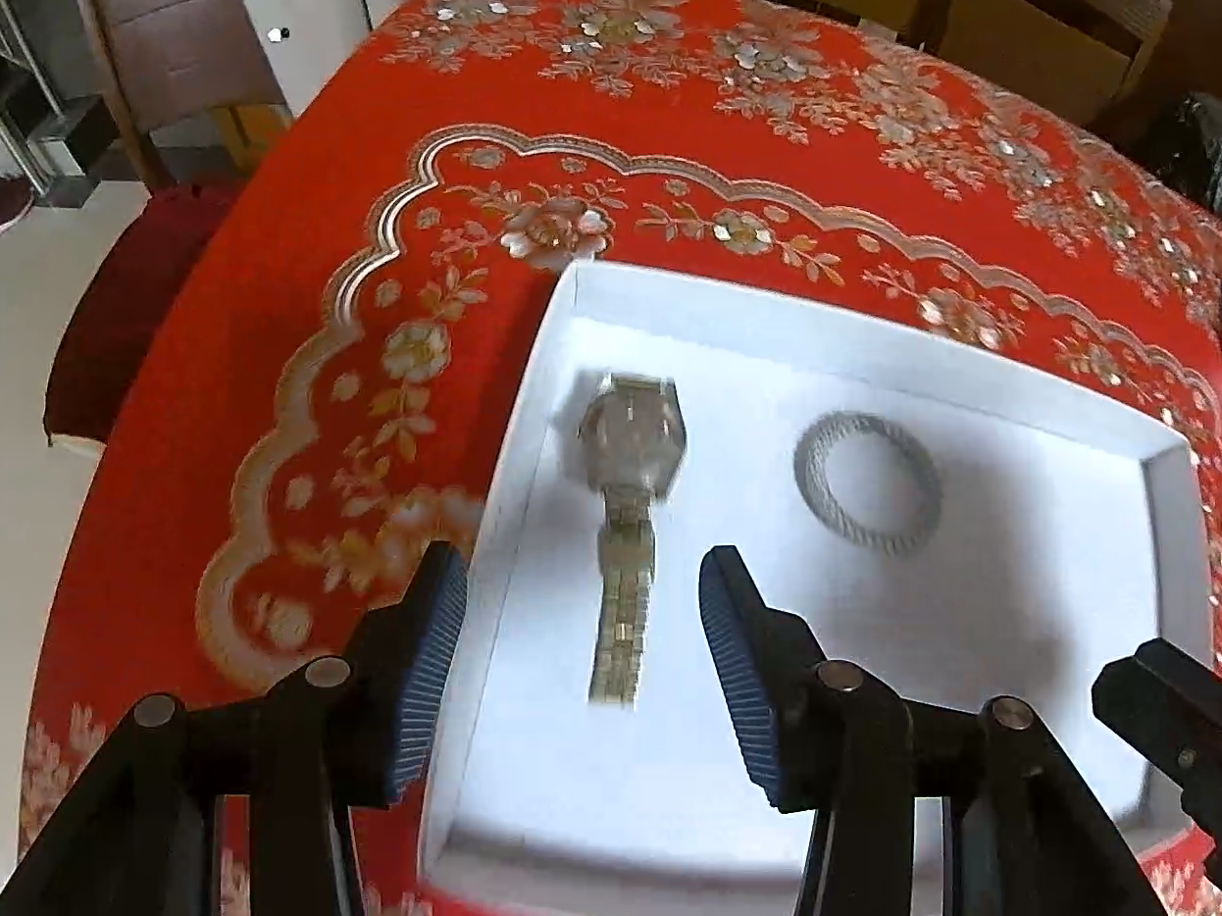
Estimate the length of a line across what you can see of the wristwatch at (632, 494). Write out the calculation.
True size: about 10.8 cm
Edges: (632, 376), (632, 701)
Size in pixels = 701 - 376 = 325 px
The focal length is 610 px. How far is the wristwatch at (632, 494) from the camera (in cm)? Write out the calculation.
Depth = focal length * true size / size in pixels = 610 * 10.8 / 325 = 20.3 cm
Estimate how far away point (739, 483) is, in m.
0.210
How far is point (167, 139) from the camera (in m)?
1.366
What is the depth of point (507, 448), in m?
0.176
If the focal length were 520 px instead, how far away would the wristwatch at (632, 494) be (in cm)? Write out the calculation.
Depth = focal length * true size / size in pixels = 520 * 10.8 / 325 = 17.3 cm
